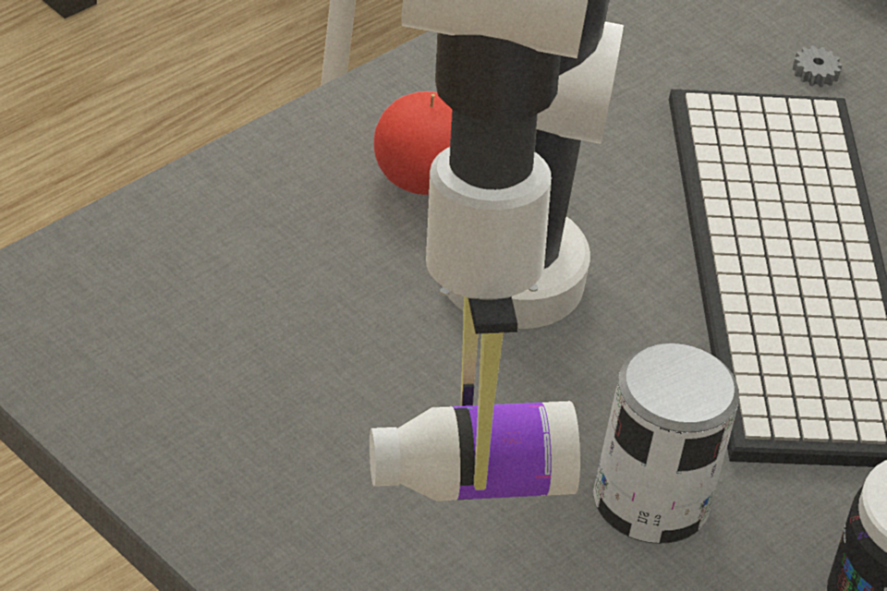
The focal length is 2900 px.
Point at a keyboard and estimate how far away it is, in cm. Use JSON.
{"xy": [787, 272], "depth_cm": 197.0}
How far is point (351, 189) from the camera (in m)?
2.01
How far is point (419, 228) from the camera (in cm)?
198.5
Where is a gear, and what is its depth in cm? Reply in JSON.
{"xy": [817, 66], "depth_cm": 214.7}
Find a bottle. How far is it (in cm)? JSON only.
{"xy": [448, 452], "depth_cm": 148.4}
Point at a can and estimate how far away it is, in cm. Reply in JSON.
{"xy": [665, 442], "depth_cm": 173.4}
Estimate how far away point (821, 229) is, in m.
2.01
